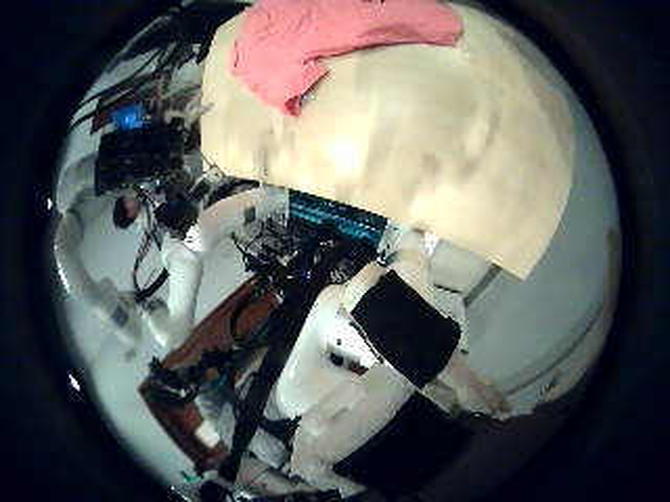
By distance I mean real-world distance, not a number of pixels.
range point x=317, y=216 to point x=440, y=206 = 34.5 centimeters
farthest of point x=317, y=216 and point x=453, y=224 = Point x=317, y=216
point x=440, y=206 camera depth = 27.6 centimeters
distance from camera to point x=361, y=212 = 41.6 centimeters
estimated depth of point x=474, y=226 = 25.6 centimeters
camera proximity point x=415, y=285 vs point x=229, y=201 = Point x=415, y=285
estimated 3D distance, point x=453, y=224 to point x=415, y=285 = 19.5 centimeters
